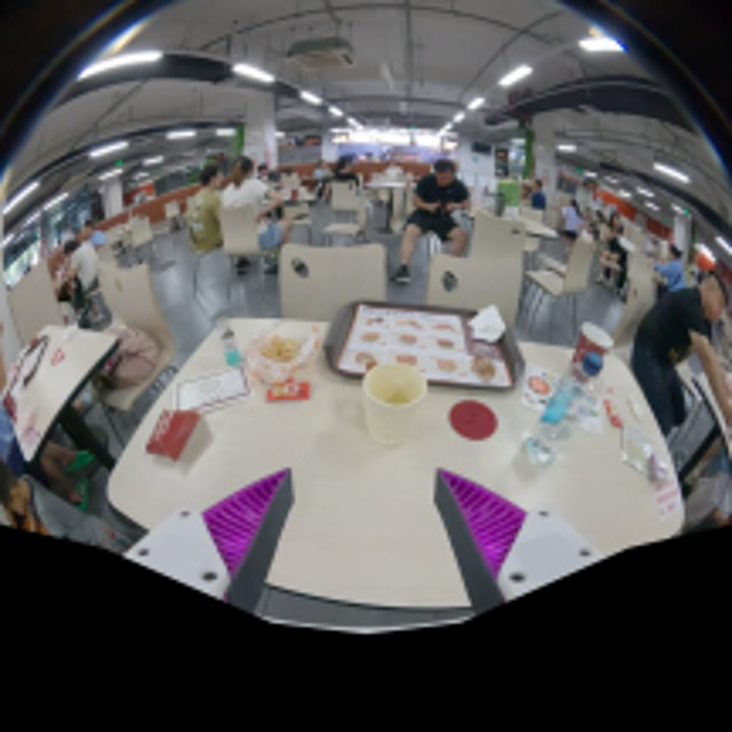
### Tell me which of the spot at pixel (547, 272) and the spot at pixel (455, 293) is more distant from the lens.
spot at pixel (547, 272)

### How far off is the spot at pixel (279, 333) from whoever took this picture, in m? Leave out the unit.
0.70

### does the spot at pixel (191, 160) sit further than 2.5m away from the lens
Yes.

